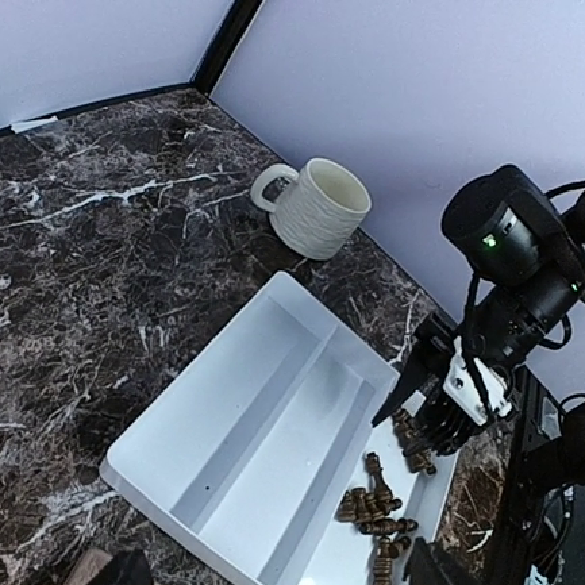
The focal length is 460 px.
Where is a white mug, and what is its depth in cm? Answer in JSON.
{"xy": [324, 203], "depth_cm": 49.5}
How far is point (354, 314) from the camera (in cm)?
54.0
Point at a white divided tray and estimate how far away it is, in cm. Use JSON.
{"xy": [241, 460], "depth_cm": 36.2}
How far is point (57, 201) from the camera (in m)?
0.413
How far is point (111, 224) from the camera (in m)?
0.433
